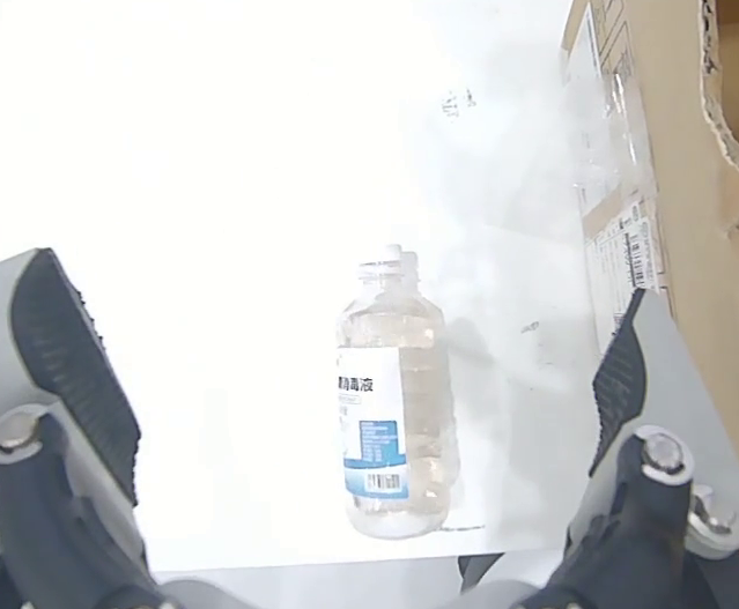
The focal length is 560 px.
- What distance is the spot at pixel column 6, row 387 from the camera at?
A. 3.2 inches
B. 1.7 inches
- A
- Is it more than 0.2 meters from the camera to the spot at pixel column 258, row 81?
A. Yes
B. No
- A
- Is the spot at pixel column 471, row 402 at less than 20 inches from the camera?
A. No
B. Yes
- B
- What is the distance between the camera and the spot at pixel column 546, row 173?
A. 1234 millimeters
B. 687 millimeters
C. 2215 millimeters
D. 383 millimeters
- D
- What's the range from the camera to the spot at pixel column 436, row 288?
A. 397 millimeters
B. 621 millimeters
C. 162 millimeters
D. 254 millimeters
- A
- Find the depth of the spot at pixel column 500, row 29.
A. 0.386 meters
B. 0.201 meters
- A
